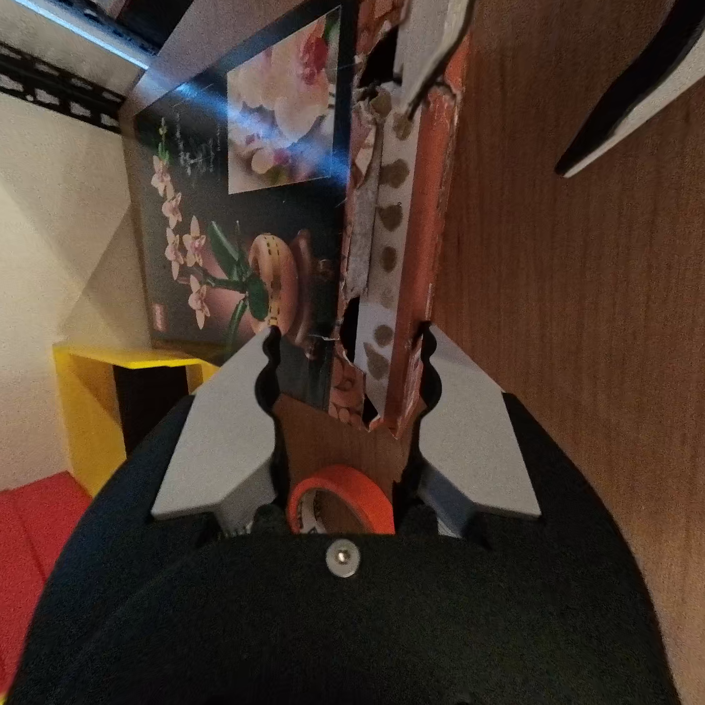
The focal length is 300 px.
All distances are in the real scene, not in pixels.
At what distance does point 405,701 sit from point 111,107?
61.9 centimetres

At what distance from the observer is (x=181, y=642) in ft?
0.136

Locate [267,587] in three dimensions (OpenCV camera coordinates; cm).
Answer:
(-1.4, 3.7, 4.7)

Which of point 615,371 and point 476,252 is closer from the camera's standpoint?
point 615,371

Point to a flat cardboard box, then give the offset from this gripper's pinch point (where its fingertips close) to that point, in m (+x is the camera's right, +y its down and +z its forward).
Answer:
(244, 244), offset (-0.066, -0.052, 0.029)

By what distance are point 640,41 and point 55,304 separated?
0.567 meters

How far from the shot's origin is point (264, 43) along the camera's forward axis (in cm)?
14.9

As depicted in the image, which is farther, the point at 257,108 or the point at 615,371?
the point at 257,108

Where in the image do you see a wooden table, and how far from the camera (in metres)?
(572, 343), 0.139 metres

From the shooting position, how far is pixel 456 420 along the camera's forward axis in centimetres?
8.1

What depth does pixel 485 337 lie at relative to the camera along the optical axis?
0.162 meters

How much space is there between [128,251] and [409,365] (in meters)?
0.497

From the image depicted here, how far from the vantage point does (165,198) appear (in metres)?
0.234

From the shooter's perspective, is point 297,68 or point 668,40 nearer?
point 668,40

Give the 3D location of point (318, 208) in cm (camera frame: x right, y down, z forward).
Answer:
(-1.6, -7.0, 14.3)

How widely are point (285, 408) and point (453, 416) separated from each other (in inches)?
8.51

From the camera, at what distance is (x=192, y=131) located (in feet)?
0.653

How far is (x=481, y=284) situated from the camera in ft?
0.524

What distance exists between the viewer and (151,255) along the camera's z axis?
0.265 metres

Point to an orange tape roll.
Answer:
[339, 499]
